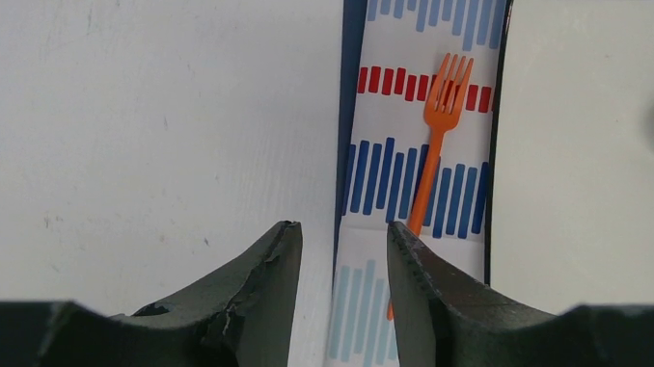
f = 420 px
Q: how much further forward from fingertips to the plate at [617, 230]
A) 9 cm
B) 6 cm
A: B
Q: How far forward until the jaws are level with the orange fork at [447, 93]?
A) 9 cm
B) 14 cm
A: B
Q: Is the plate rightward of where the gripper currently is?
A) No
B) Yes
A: B
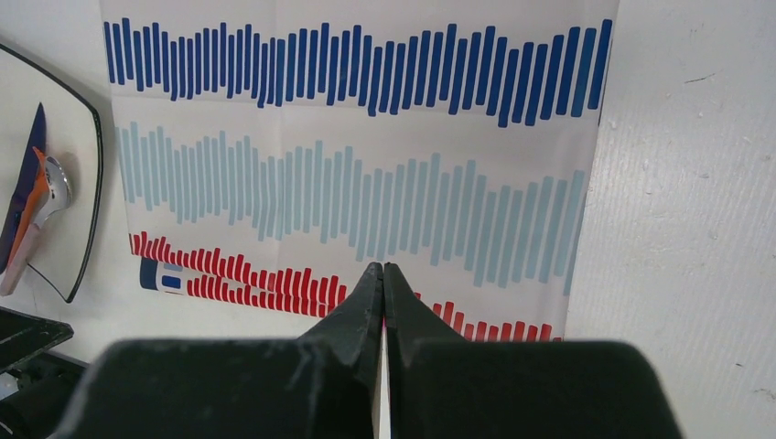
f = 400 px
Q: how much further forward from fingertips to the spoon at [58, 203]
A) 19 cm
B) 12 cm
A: A
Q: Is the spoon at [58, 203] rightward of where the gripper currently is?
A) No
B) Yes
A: A
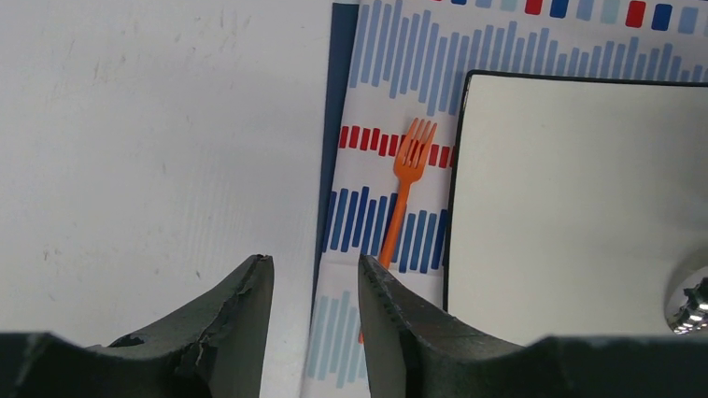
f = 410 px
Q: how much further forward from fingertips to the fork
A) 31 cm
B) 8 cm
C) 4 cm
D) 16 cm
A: D
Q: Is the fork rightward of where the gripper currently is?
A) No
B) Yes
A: B
